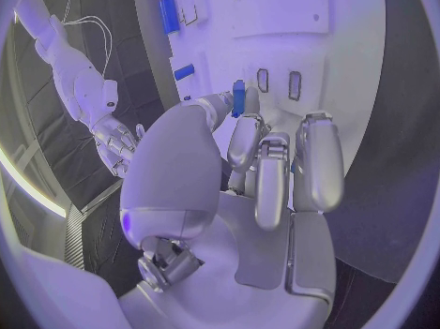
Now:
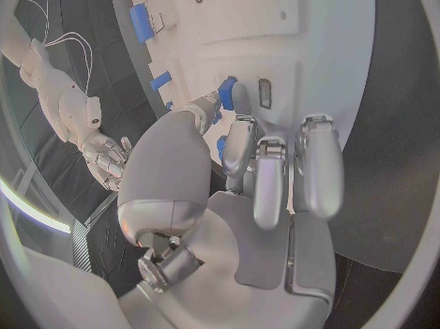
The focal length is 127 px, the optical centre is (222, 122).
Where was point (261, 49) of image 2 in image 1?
[293, 45]
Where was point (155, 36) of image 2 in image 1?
[182, 29]
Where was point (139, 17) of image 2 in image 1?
[168, 8]
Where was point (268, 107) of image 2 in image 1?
[296, 98]
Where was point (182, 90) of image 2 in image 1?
[205, 84]
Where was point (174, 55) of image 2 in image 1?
[200, 49]
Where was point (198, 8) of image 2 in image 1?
[236, 5]
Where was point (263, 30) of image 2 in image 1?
[297, 28]
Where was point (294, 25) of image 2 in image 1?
[324, 26]
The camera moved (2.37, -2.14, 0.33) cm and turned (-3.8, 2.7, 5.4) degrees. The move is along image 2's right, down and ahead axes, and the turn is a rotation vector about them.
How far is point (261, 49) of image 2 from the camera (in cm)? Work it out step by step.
Match in image 1: (293, 45)
Lens distortion: too large to triangulate
Depth by eye ≈ 9.5 cm
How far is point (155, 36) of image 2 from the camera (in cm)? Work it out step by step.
Match in image 1: (182, 29)
Lens distortion: too large to triangulate
Depth by eye ≈ 21.0 cm
